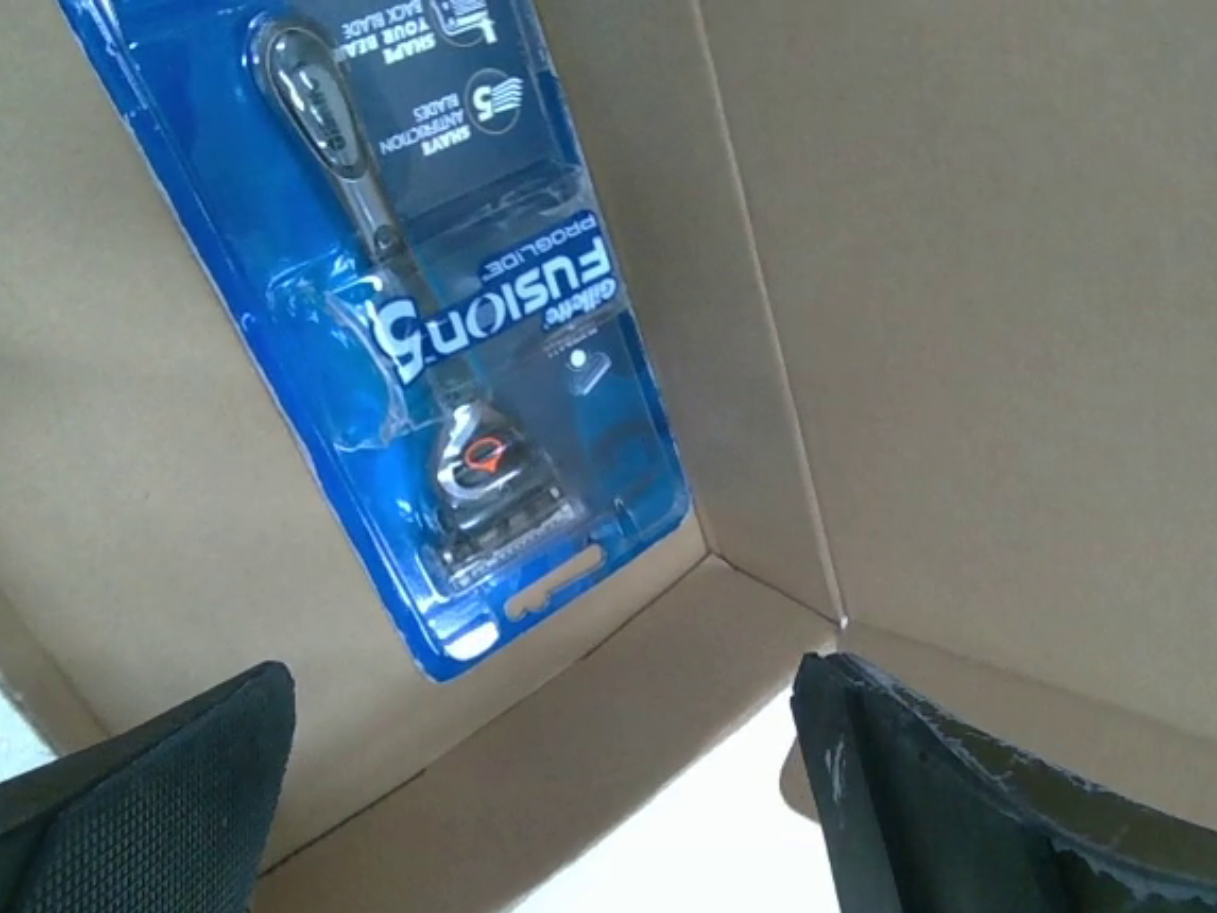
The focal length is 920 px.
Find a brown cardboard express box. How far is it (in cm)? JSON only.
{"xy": [1060, 253], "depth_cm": 15.3}
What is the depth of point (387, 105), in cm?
21.5
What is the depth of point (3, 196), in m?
0.187
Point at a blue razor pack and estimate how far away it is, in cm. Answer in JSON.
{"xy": [347, 126], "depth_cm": 21.2}
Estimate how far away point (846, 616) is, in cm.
26.4
